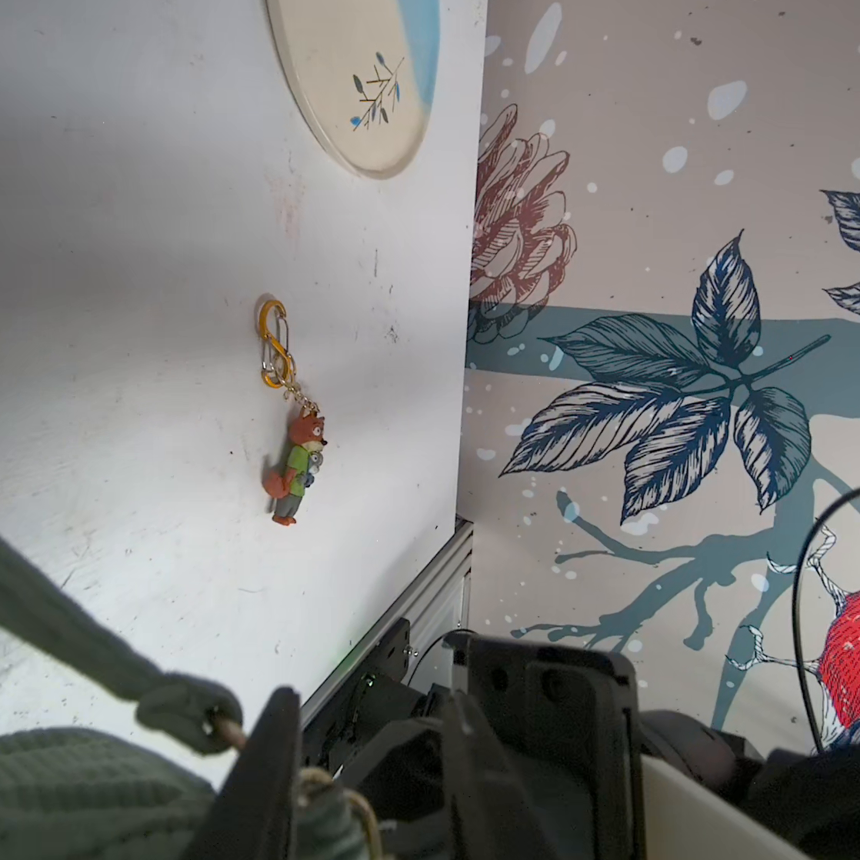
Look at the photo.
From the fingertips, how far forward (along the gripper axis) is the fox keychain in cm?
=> 23.3 centimeters.
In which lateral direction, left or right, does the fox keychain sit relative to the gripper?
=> Left.
